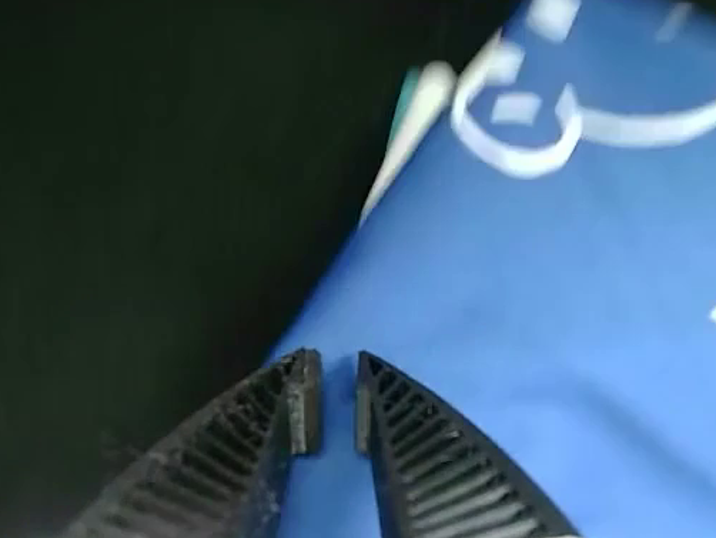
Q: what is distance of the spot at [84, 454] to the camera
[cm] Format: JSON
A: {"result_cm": 19.2}
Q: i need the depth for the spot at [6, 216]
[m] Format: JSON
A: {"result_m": 0.192}
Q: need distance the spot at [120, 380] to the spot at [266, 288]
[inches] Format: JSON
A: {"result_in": 2.0}
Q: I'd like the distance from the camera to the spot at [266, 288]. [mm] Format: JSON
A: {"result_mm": 198}
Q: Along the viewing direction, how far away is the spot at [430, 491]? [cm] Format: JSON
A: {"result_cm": 9.4}
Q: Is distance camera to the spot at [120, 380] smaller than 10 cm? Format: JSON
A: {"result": false}
